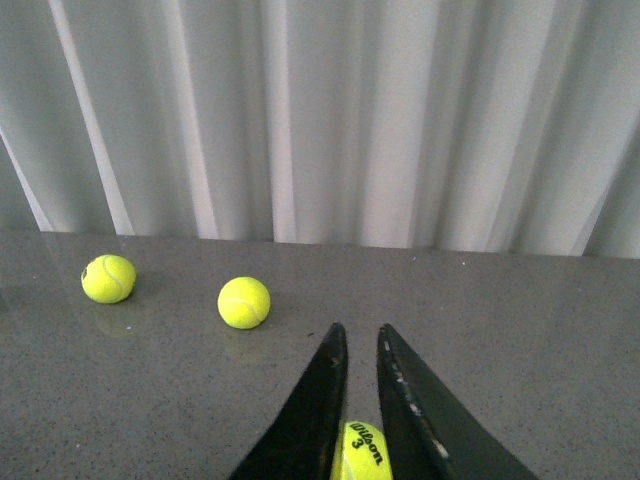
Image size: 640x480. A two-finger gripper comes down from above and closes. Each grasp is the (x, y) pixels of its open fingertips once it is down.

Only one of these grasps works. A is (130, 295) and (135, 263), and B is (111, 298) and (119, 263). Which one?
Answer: B

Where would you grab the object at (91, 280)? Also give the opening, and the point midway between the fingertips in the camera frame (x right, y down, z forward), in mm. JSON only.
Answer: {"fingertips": [[75, 280], [141, 275]], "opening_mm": 89, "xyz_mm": [-301, 48, 564]}

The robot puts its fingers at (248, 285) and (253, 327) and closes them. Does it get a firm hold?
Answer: Yes

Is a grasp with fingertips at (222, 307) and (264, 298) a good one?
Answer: No

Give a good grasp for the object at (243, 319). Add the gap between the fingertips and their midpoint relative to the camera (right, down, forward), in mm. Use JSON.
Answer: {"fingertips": [[213, 308], [273, 297]], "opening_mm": 81, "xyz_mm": [-101, 77, 529]}

